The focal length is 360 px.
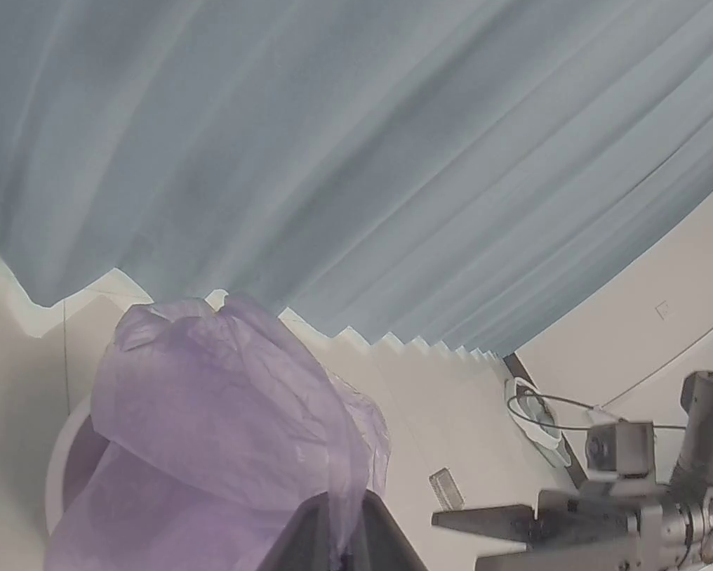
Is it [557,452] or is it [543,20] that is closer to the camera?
[543,20]

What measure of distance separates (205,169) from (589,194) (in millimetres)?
945

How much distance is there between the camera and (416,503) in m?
0.720

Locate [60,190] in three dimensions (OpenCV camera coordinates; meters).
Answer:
(-0.314, -0.106, 0.314)

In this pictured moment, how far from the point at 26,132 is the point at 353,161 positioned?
16.84 inches

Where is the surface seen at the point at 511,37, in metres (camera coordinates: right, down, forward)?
(0.221, -0.348, 0.440)

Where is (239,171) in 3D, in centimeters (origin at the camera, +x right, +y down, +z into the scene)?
(-13.9, -13.9, 41.9)

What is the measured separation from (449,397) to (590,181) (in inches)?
31.46

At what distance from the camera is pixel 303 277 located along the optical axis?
2.079 ft

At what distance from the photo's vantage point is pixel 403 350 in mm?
1156

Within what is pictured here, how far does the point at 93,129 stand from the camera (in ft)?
0.946

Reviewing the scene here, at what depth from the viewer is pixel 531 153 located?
2.114 ft

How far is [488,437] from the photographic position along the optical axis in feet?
4.158

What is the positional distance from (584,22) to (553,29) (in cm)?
5.3

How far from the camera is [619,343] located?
177.8cm

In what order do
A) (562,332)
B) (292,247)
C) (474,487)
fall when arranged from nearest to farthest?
(292,247) < (474,487) < (562,332)

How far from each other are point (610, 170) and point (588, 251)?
0.499 metres

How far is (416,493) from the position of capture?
0.743 metres

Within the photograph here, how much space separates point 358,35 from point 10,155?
1.341 ft

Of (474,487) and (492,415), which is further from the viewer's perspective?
(492,415)

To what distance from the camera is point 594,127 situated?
2.158 feet

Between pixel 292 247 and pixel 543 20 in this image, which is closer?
pixel 543 20

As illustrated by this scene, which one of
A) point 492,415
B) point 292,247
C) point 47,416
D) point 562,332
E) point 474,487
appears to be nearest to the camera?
point 47,416
